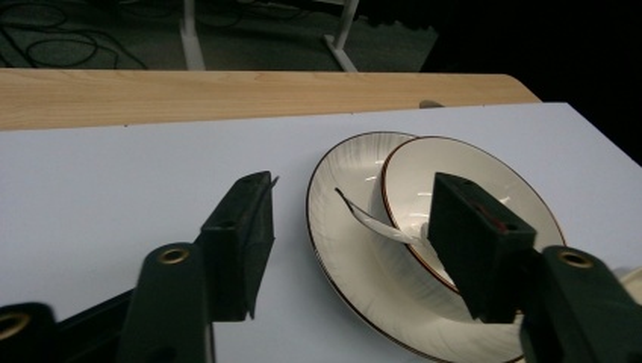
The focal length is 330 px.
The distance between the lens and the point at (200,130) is 10 in.
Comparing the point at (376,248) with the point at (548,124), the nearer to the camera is the point at (376,248).
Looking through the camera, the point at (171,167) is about 9 in away.
